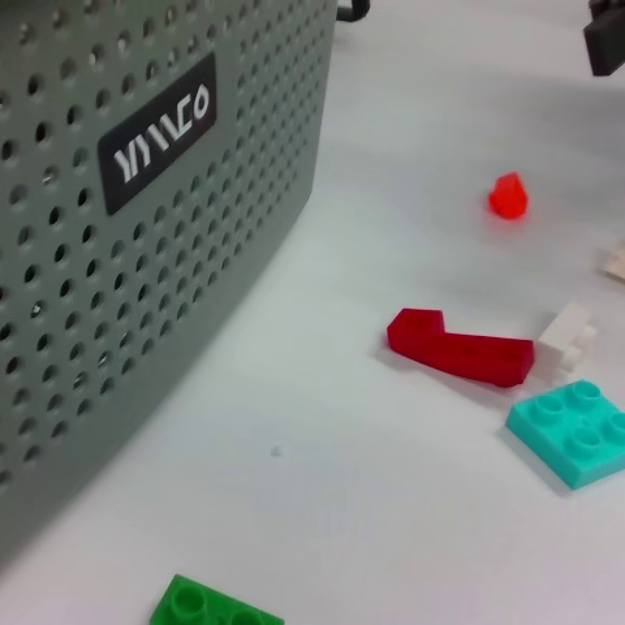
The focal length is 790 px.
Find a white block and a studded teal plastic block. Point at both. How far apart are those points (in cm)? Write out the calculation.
White block: pixel (565, 344), depth ≈ 28.1 cm
Studded teal plastic block: pixel (570, 426), depth ≈ 25.7 cm
Offset in the image plane ≈ 2.7 cm
Depth offset = 28.1 - 25.7 = 2.4 cm
Distance = sqrt(offset in the image plane^2 + depth offset^2) = sqrt(2.7^2 + 2.4^2) = 3.6 cm
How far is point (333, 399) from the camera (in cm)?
28.0
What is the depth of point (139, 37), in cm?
18.6
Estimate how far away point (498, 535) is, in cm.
23.5
